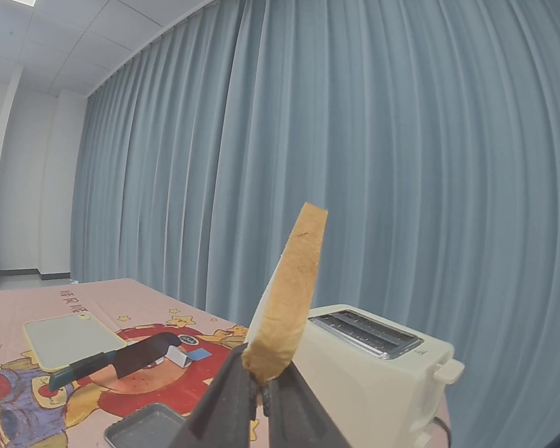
Question: How far off is point (209, 219) from whoever took this picture in feet? Roughly is fine. Number only.
Answer: 4

Question: how far is it point (209, 219) to point (145, 25)
(Unit: feet) Roughly is fine. Number only.
Answer: 7

Question: What's the camera's distance to point (403, 76) in feet? Roughly is fine. Number only.
Answer: 3

Question: How far do you reckon point (391, 144) is from point (403, 76) in feet? Roughly is fine. Number only.
Answer: 1

